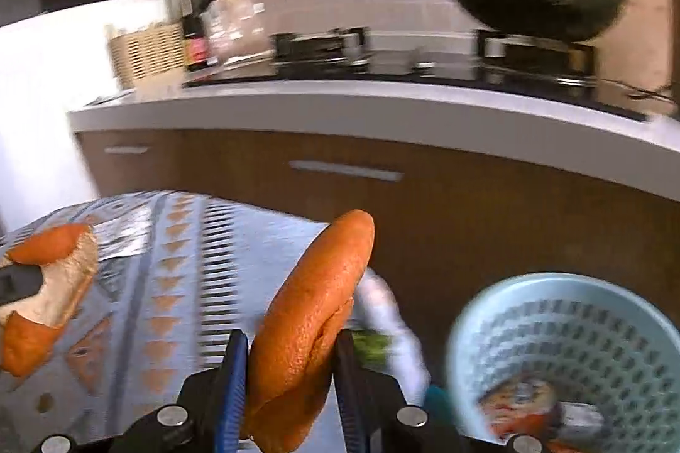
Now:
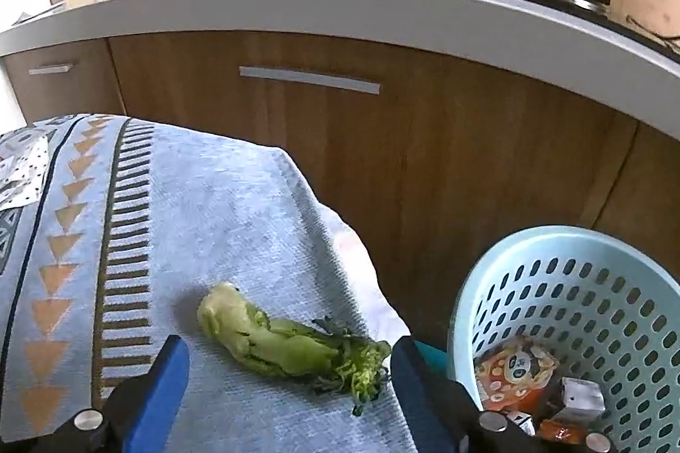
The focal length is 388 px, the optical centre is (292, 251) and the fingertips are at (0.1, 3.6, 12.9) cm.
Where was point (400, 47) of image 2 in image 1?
[417, 145]
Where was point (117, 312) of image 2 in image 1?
[213, 325]
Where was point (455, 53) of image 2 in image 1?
[460, 147]
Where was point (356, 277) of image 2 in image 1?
[389, 326]
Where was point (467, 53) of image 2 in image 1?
[469, 146]
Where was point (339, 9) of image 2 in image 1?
[367, 117]
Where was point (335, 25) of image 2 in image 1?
[365, 130]
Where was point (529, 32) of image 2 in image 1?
[518, 126]
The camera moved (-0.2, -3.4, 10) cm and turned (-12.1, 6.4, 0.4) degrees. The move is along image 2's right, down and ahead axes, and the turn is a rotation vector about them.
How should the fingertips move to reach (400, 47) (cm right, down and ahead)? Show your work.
Same point in image 1: (417, 145)
Lens distortion: too large to triangulate
Depth by eye ≈ 27.1 cm
Right of the camera ≈ 8.7 cm
Down from the camera ≈ -16.3 cm
Offset = (right, down, depth) − fingertips = (8.7, -16.3, 27.1) − (0.1, 3.6, 12.9) = (8.6, -19.9, 14.2) cm
Would closing now pinch that exact spot? no
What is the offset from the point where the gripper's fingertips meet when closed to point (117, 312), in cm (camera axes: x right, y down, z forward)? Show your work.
Same point in image 1: (213, 325)
Lens distortion: noticeable, but triangulation still works here
Without the rotation = (213, 325) rotated by (12.1, -6.4, -0.4) degrees = (169, 244)
Parallax in y = 244 − 312 = -68 px
Pixels from centre = 244 − 251 = -7 px
Depth = (focal length × move down − pixels from centre × move ahead) / parallax = (388 × (-3.4) − (-7) × 10) / (-68) = (-1319.2 − (-70)) / (-68) = -1249.2 / (-68) = 18.4 cm
Right of the camera ≈ -9.0 cm
Down from the camera ≈ 3.2 cm
Offset = (right, down, depth) − fingertips = (-9.0, 3.2, 18.4) − (0.1, 3.6, 12.9) = (-9.1, -0.4, 5.5) cm
Would closing now pinch that exact spot? no
